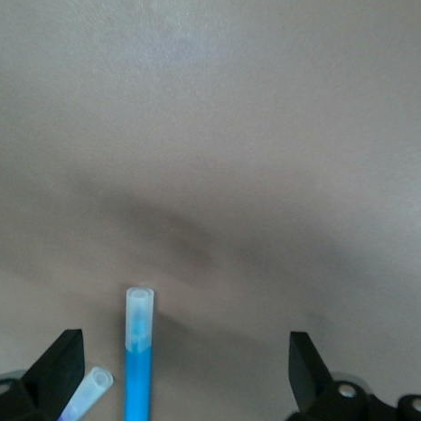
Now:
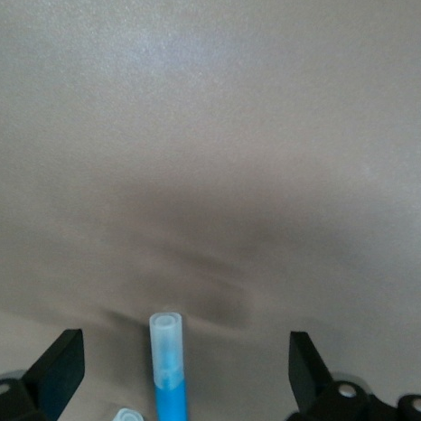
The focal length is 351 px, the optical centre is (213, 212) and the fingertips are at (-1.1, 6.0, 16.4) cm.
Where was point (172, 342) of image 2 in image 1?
[144, 312]
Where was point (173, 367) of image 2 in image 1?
[143, 333]
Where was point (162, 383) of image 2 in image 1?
[131, 347]
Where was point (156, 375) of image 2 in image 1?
[127, 339]
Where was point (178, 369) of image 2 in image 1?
[147, 336]
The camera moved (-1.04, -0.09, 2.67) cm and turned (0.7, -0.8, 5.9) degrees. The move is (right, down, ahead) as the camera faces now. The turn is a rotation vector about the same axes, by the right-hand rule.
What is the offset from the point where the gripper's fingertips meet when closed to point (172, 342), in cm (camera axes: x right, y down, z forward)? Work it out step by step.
Match in image 1: (144, 312)
Lens distortion: small
Without the rotation = (144, 312) rotated by (-0.7, 0.8, -5.9) degrees = (160, 323)
Parallax in y = 323 − 342 = -19 px
Pixels from centre = 323 − 212 = 111 px
Depth = (focal length × move down − pixels from centre × move ahead) ÷ parallax = (351 × (-0.09) − 111 × 2.67) ÷ (-19) = (-31.59 − 296.37) ÷ (-19) = -327.96 ÷ (-19) = 17.3 cm
Right of the camera = (x − centre x) × depth ÷ focal length = (172 − 213) × 17.3 ÷ 351 = -2.0 cm
Down from the camera = (y − centre y) × depth ÷ focal length = (342 − 212) × 17.3 ÷ 351 = 6.4 cm
From the fingertips = (right, down, depth) − fingertips = (-2.0, 6.4, 17.3) − (-1.1, 6.0, 16.4) = (-0.9, 0.4, 0.9) cm
Would the fingertips close on that exact spot? maybe
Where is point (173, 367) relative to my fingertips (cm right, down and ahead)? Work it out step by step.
Match in image 1: (143, 333)
Lens distortion: small
Without the rotation = (143, 333) rotated by (-0.7, 0.8, -5.9) degrees = (161, 344)
Parallax in y = 344 − 367 = -23 px
Pixels from centre = 344 − 212 = 132 px
Depth = (focal length × move down − pixels from centre × move ahead) ÷ parallax = (351 × (-0.09) − 132 × 2.67) ÷ (-23) = (-31.59 − 352.44) ÷ (-23) = -384.03 ÷ (-23) = 16.7 cm
Right of the camera = (x − centre x) × depth ÷ focal length = (173 − 213) × 16.7 ÷ 351 = -1.9 cm
Down from the camera = (y − centre y) × depth ÷ focal length = (367 − 212) × 16.7 ÷ 351 = 7.4 cm
From the fingertips = (right, down, depth) − fingertips = (-1.9, 7.4, 16.7) − (-1.1, 6.0, 16.4) = (-0.8, 1.4, 0.3) cm
Would the fingertips close on that exact spot? maybe
